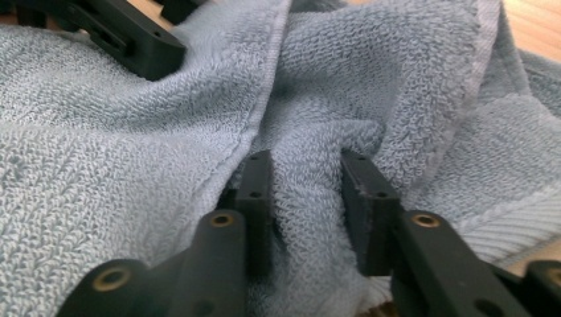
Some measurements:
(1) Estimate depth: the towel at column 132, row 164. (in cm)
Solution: 10.2 cm
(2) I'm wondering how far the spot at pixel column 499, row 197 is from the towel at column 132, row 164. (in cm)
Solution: 12.9 cm
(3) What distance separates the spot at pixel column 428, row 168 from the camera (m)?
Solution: 0.102 m
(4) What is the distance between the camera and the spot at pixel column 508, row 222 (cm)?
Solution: 9.2 cm
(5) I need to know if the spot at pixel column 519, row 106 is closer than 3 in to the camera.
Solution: no
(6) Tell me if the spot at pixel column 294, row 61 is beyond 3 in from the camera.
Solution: yes
